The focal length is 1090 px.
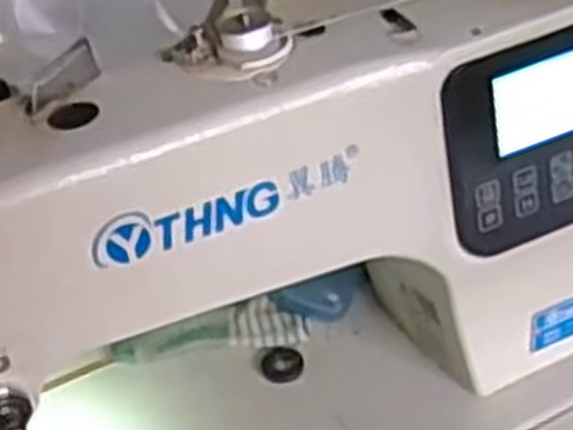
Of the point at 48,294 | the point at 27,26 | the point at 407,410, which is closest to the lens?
the point at 48,294

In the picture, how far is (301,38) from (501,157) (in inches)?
4.32

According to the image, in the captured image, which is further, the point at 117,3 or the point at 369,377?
the point at 117,3

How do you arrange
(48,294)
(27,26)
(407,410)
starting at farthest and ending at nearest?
(27,26)
(407,410)
(48,294)

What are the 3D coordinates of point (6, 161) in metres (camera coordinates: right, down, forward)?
(-0.112, -0.022, 0.437)

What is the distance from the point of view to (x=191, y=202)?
0.462 metres

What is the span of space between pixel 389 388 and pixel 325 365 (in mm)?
43

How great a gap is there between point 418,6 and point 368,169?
0.267ft

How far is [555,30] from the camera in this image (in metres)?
0.495

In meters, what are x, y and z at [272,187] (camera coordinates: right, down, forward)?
(-0.006, -0.012, 0.474)

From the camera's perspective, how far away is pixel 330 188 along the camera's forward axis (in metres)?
0.487

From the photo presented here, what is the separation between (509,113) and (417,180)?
53 millimetres

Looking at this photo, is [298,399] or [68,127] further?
[298,399]

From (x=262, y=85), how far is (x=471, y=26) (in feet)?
0.328

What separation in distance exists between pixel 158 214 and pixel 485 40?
0.536ft

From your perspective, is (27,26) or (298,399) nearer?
(298,399)

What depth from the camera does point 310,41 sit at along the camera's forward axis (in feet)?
1.607

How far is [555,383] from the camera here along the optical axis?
615mm

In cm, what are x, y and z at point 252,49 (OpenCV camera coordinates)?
(-1.5, -7.3, 47.9)

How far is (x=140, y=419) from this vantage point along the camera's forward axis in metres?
0.626

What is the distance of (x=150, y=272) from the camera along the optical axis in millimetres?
471

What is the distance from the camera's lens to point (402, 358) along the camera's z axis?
648 millimetres

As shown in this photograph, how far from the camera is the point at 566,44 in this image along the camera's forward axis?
50.2cm
